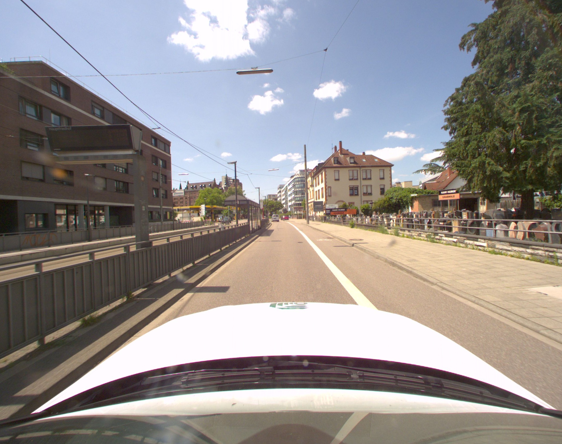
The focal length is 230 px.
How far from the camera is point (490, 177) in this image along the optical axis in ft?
31.1

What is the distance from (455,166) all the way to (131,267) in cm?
1486

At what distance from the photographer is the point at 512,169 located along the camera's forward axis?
422 inches

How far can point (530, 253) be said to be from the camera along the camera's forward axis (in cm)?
586

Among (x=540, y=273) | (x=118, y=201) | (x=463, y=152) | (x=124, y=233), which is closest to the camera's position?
(x=540, y=273)

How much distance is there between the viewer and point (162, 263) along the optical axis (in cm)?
529

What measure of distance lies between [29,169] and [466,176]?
34.0 m

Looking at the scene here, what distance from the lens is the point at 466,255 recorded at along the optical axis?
269 inches

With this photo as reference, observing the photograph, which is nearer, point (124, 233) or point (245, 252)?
point (245, 252)

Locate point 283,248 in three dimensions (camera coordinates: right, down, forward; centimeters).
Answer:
(13, 117, 1065)

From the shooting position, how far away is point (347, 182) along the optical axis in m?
49.1

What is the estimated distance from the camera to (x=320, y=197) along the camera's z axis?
177ft

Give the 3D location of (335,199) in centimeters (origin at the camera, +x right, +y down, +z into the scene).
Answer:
(1176, -484, 4916)

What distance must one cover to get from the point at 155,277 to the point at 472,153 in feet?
43.6

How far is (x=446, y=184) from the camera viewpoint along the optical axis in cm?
4606

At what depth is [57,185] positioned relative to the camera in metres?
24.3

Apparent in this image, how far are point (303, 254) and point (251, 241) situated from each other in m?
5.03

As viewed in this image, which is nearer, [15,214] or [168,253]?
[168,253]

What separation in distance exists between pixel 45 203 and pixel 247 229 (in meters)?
22.1

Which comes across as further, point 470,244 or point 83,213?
point 83,213

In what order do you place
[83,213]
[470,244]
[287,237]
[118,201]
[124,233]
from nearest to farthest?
1. [470,244]
2. [287,237]
3. [124,233]
4. [83,213]
5. [118,201]

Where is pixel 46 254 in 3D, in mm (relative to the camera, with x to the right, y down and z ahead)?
(-11380, 1537, 11571)

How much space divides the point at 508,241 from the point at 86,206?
3957 cm
